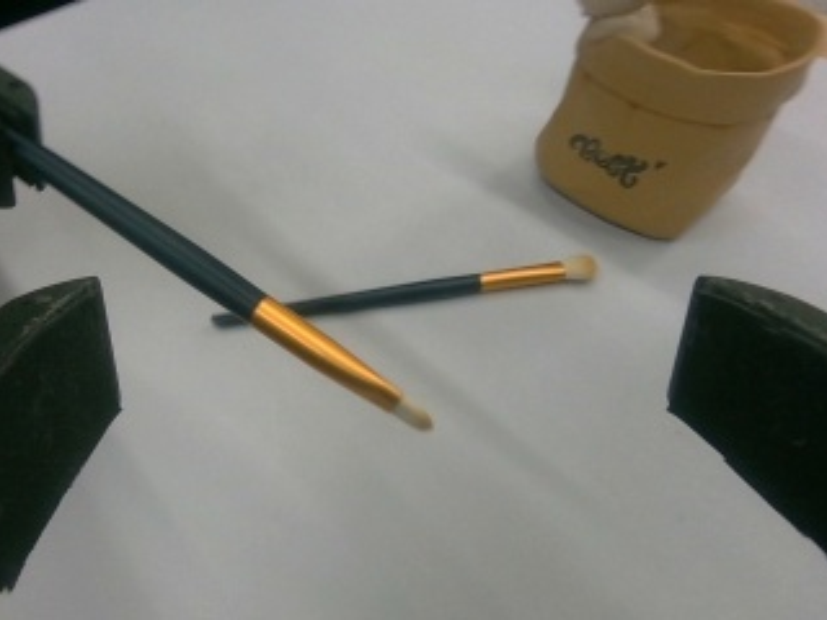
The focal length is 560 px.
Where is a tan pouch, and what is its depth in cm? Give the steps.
Pixel: (652, 135)
Edge pixels: (597, 42), (752, 149)
Size in the image = √((752 − 597)² + (149 − 42)²) = 188 px
Physical size ≈ 7.0 cm
Depth = focal length × physical size / size in the image = 560 × 7.0 / 188 = 20.9 cm
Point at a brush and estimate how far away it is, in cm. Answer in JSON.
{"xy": [577, 267], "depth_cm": 22.5}
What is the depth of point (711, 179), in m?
0.21
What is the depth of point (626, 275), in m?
0.23
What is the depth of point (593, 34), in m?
0.20
